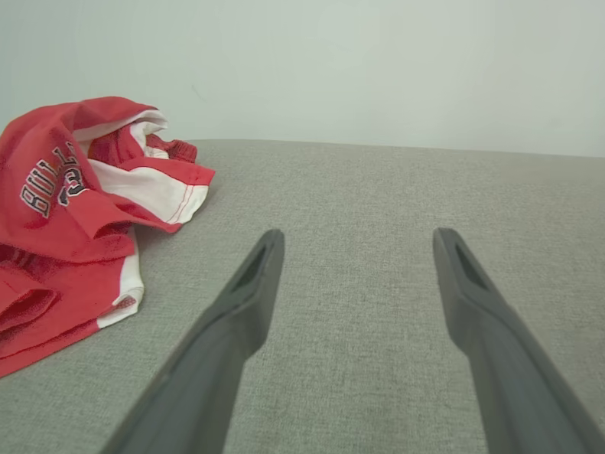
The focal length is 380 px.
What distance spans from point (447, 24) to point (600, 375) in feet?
1.656

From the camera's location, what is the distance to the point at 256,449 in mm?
173

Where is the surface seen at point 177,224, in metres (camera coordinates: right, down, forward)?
(-0.099, -0.002, 0.311)

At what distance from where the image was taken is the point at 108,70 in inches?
25.47

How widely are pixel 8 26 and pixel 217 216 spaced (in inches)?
23.93

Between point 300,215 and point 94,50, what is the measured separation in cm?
54.2

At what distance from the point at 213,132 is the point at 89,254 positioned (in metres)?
0.430

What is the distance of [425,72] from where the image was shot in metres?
0.546

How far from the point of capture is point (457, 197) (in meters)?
0.318

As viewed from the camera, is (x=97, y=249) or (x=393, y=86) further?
(x=393, y=86)

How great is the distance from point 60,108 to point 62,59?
446 mm

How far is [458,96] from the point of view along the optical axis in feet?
1.810

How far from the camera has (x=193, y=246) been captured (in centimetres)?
29.1

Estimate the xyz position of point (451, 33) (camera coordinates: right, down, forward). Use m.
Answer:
(0.217, -0.285, 0.512)

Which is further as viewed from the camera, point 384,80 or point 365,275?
point 384,80

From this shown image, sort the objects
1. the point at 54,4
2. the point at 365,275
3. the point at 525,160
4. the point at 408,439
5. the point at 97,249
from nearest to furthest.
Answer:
1. the point at 408,439
2. the point at 365,275
3. the point at 97,249
4. the point at 525,160
5. the point at 54,4

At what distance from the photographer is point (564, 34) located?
1.567 feet

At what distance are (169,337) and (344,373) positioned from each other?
4.17 inches

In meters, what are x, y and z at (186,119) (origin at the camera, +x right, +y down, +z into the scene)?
(-0.197, -0.186, 0.662)

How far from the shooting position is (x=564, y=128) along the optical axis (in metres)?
0.539

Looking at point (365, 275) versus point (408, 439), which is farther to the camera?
point (365, 275)

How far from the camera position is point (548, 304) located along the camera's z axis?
210 mm

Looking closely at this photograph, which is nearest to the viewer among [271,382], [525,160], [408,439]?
[408,439]
